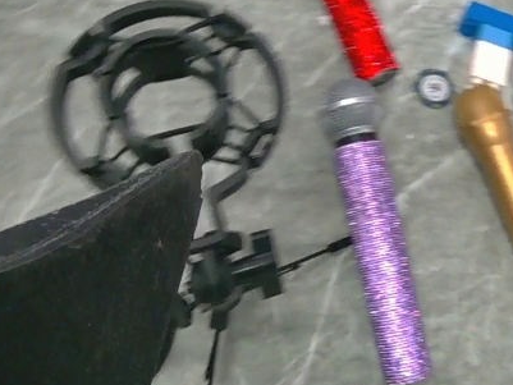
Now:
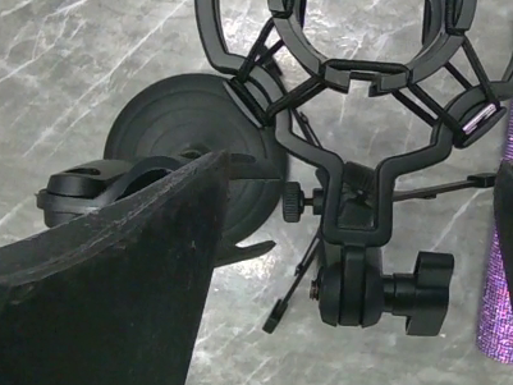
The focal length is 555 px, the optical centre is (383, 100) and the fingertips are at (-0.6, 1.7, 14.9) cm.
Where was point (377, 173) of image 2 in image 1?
[206, 196]
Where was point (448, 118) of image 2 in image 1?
[242, 157]
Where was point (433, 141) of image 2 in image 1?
[240, 172]
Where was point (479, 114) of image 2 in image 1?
[261, 141]
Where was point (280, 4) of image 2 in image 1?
[111, 112]
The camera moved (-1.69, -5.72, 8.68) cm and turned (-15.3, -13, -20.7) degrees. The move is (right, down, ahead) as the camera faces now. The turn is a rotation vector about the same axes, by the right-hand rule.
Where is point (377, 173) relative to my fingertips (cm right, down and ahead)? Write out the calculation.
Match in image 1: (206, 196)
Lens distortion: small
Without the rotation = (206, 196) rotated by (15.3, 13, 20.7) degrees = (340, 5)
Parallax in y = 5 - 173 = -168 px
Pixels from centre = 5 - 100 = -95 px
Depth = (focal length × move down - pixels from centre × move ahead) / parallax = (555 × (-5.72) - (-95) × 8.68) / (-168) = (-3174.6 - (-824.6)) / (-168) = -2350 / (-168) = 14.0 cm
Right of the camera = (x - centre x) × depth / focal length = (377 - 383) × 14.0 / 555 = -0.2 cm
Down from the camera = (y - centre y) × depth / focal length = (173 - 100) × 14.0 / 555 = 1.8 cm
From the fingertips = (right, down, depth) - fingertips = (-0.2, 1.8, 14.0) - (-0.6, 1.7, 14.9) = (0.4, 0.1, -0.9) cm
If I closed now, would that point be between the fingertips? yes
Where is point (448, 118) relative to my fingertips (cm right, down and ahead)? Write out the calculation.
Match in image 1: (242, 157)
Lens distortion: small
Without the rotation = (242, 157) rotated by (15.3, 13, 20.7) degrees = (383, -20)
Parallax in y = -20 - 118 = -138 px
Pixels from centre = -20 - 100 = -120 px
Depth = (focal length × move down - pixels from centre × move ahead) / parallax = (555 × (-5.72) - (-120) × 8.68) / (-138) = (-3174.6 - (-1041.6)) / (-138) = -2133 / (-138) = 15.5 cm
Right of the camera = (x - centre x) × depth / focal length = (448 - 383) × 15.5 / 555 = 1.8 cm
Down from the camera = (y - centre y) × depth / focal length = (118 - 100) × 15.5 / 555 = 0.5 cm
From the fingertips = (right, down, depth) - fingertips = (1.8, 0.5, 15.5) - (-0.6, 1.7, 14.9) = (2.4, -1.2, 0.6) cm
If I closed now, would that point be between the fingertips? maybe
